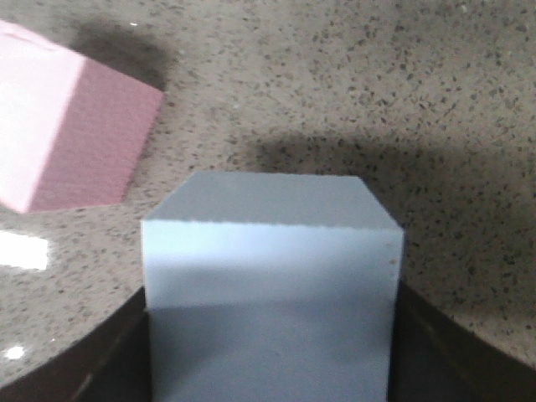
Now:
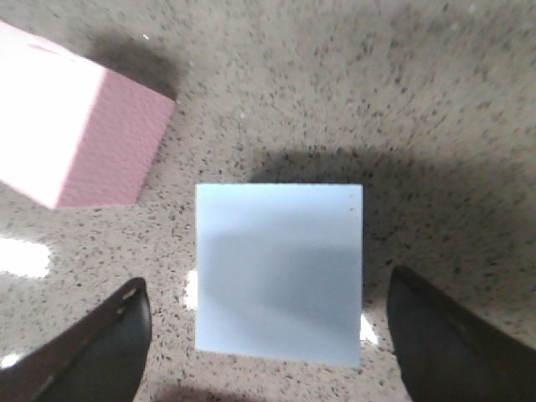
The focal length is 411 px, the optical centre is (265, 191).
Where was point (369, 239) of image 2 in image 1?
hidden
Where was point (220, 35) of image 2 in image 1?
[212, 21]
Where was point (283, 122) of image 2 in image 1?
[280, 113]
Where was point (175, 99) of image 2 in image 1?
[163, 89]
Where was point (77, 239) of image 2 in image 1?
[59, 242]
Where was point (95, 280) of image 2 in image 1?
[78, 285]
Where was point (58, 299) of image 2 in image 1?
[38, 307]
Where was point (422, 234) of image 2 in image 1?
[432, 231]
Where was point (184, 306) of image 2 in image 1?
hidden
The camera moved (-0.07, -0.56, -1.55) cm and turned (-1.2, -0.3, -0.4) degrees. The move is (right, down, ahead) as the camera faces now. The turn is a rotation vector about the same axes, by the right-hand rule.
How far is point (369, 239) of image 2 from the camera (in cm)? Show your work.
Same point in image 1: hidden, so can't triangulate
Depth by eye ≈ 19.4 cm
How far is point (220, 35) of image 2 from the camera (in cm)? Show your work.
Same point in image 1: (212, 21)
Lens distortion: small
Corrected for the turn = (212, 21) rotated by (1.2, 0.3, 0.4) degrees = (215, 11)
Parallax in y = 11 - 35 = -24 px
Pixels from centre = 11 - 191 = -180 px
Depth = (focal length · move down - pixels from centre · move ahead) / parallax = (411 · (-0.56) - (-180) · (-1.55)) / (-24) = (-230.16 - 279) / (-24) = -509.16 / (-24) = 21.2 cm
